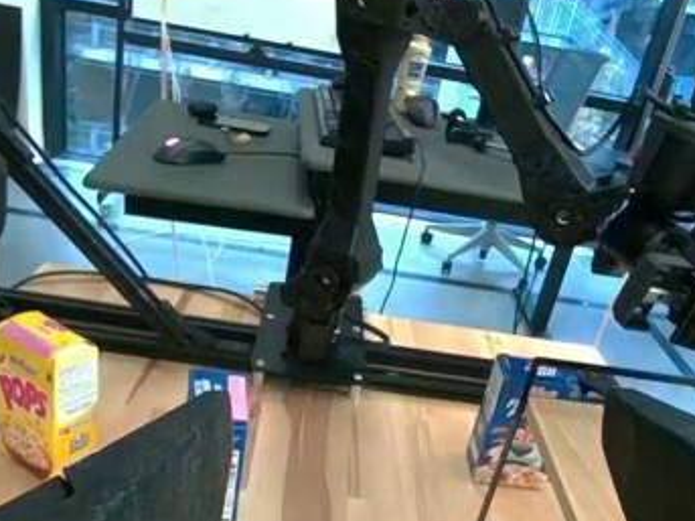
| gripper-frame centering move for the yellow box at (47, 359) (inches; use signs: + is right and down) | -9.6, 6.0 |
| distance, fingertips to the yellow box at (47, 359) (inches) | 17.5 |
